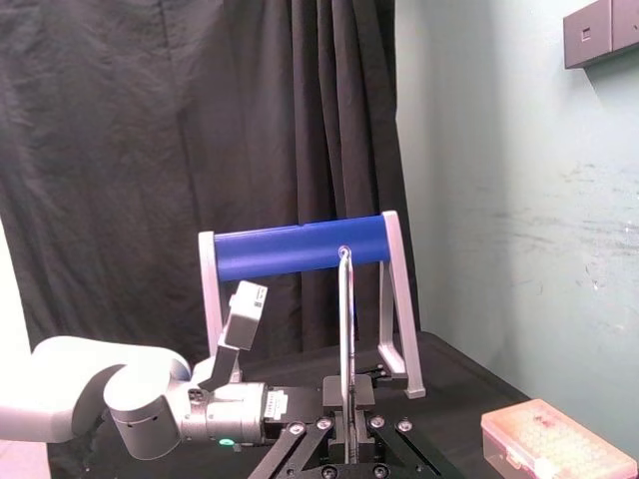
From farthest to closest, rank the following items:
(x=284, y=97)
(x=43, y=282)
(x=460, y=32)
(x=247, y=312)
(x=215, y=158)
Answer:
(x=43, y=282) > (x=215, y=158) > (x=284, y=97) > (x=460, y=32) > (x=247, y=312)

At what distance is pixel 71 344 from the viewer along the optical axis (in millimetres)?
418

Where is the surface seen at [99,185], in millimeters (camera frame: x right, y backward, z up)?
(-723, -1261, 196)

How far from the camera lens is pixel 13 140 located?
49.49 inches

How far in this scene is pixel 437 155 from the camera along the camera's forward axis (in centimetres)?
119.3

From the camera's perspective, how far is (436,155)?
1.200 meters

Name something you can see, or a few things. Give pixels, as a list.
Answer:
- rod (346,330)

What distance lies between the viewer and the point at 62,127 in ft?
4.065

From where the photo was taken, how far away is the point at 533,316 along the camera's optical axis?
907 mm

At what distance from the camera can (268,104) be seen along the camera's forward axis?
3.803 ft

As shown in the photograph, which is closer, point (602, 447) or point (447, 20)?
point (602, 447)

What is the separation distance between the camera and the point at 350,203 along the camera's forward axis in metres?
0.946

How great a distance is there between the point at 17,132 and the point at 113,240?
0.457 meters

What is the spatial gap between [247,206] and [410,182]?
575mm

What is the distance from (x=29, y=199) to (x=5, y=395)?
3.904 ft

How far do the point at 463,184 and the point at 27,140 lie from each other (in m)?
1.365

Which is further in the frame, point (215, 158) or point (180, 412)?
point (215, 158)

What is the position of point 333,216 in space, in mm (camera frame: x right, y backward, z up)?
(30, -1112, 84)
